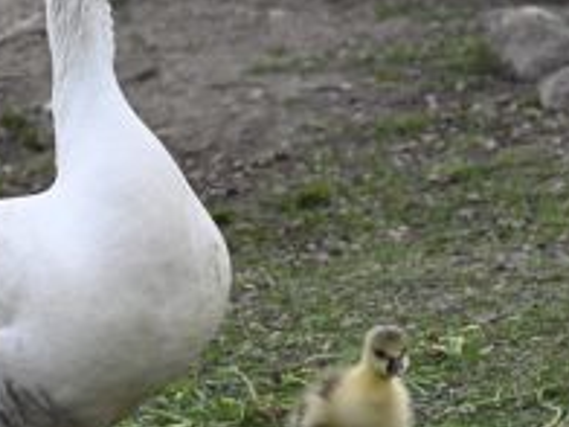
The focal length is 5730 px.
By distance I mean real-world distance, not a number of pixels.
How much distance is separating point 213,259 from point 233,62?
9333mm

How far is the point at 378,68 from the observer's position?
22303mm

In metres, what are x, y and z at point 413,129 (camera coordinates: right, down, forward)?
(0.48, -0.31, 21.29)

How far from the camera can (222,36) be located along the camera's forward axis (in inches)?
914

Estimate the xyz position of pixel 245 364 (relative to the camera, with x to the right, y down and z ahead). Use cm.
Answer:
(-12, 45, 1701)

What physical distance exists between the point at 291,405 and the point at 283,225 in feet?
13.7

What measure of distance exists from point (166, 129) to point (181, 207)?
336 inches

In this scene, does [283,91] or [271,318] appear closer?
[271,318]

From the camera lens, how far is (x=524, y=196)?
19.8m

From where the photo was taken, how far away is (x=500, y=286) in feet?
58.8

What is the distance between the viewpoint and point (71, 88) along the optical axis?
13.9 m

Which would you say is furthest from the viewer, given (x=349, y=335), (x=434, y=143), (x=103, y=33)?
(x=434, y=143)

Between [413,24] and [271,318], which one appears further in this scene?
[413,24]

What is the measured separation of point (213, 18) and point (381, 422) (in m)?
9.94

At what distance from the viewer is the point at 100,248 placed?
1315 centimetres

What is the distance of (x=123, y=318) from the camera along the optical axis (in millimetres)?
13093

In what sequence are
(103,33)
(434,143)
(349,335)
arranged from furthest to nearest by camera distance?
(434,143), (349,335), (103,33)

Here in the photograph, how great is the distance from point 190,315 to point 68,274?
0.31 m

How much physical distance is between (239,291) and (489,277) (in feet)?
3.17

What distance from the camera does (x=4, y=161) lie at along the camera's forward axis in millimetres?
21857

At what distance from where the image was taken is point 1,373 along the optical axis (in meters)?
13.4

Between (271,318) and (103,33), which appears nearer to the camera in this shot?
(103,33)

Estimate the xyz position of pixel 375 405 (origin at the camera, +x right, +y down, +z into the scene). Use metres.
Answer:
(0.22, 0.46, 13.68)
